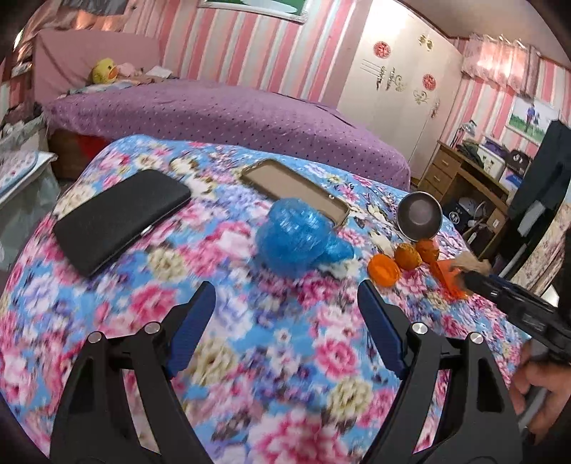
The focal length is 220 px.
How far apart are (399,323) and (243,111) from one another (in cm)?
93.3

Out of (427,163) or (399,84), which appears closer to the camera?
(399,84)

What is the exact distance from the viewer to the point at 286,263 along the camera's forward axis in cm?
17.1

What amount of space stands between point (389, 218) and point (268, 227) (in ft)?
0.817

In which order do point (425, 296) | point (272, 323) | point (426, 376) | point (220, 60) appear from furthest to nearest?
point (220, 60) → point (425, 296) → point (272, 323) → point (426, 376)

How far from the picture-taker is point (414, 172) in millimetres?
2577

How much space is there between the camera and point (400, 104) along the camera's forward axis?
2010mm

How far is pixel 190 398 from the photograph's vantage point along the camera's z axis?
0.092 m

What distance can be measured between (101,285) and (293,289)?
0.163 meters

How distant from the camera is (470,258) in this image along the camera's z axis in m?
0.171

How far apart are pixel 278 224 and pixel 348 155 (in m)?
0.877

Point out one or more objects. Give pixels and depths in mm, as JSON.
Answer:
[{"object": "blue plastic bag", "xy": [298, 235], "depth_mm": 171}]

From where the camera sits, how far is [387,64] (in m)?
1.722

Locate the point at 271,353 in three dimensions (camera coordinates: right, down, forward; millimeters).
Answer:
(-9, 87, 135)

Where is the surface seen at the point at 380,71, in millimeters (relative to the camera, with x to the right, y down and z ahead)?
(1038, -1686, 1778)

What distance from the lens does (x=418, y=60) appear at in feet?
5.409

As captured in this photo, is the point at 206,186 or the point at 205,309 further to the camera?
the point at 206,186

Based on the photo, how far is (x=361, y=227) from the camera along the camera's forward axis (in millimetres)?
293
